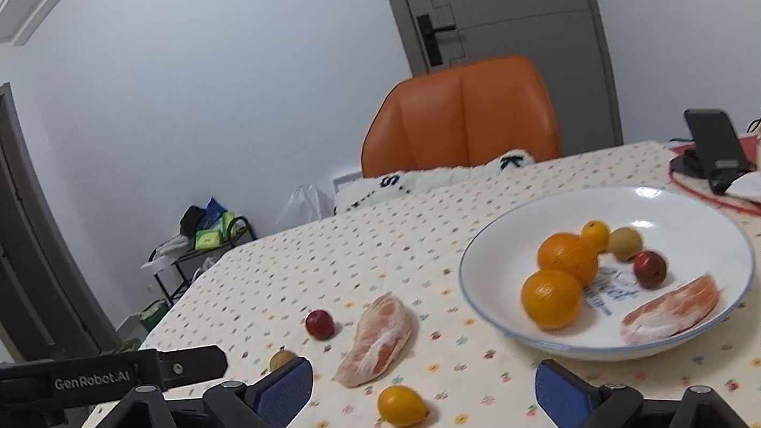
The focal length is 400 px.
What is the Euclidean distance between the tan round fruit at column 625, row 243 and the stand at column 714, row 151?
21.5 cm

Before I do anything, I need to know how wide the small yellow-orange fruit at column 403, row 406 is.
3.1 cm

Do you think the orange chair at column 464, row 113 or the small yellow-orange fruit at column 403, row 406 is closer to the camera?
The small yellow-orange fruit

